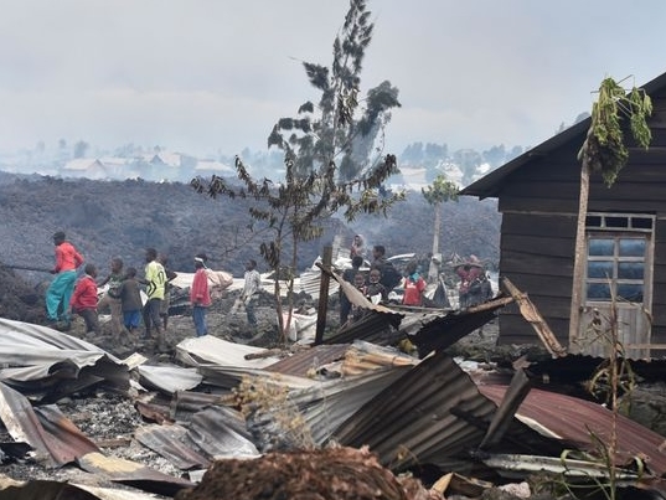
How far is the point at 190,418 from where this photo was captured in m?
7.31

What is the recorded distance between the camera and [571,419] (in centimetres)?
580

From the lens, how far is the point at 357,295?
8627 millimetres

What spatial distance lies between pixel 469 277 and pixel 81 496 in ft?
46.3

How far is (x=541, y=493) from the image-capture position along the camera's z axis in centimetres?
492

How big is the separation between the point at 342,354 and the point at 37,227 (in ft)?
88.3

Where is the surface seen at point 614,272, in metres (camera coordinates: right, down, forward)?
(4.01, 0.32, 12.13)

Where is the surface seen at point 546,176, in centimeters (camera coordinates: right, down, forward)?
(313, -108, 1244)

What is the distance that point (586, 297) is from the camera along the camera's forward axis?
12171 mm

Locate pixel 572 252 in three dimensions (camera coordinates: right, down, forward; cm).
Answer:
(346, 4, 1231)

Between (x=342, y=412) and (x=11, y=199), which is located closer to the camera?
(x=342, y=412)

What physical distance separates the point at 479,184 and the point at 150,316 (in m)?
5.96

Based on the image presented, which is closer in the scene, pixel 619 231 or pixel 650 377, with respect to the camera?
pixel 650 377

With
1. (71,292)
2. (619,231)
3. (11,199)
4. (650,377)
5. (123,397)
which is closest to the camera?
(650,377)

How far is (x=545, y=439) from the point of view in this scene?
18.2 ft

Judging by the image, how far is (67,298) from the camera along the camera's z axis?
48.1ft

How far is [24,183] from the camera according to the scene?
36.3m

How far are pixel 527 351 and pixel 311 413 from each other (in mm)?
6046

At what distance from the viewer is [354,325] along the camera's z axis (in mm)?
8188

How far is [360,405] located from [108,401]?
4.12m

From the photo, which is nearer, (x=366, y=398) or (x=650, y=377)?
(x=366, y=398)

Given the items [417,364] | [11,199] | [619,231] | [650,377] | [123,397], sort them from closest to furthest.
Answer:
1. [417,364]
2. [650,377]
3. [123,397]
4. [619,231]
5. [11,199]

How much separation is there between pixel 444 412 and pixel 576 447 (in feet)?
2.92
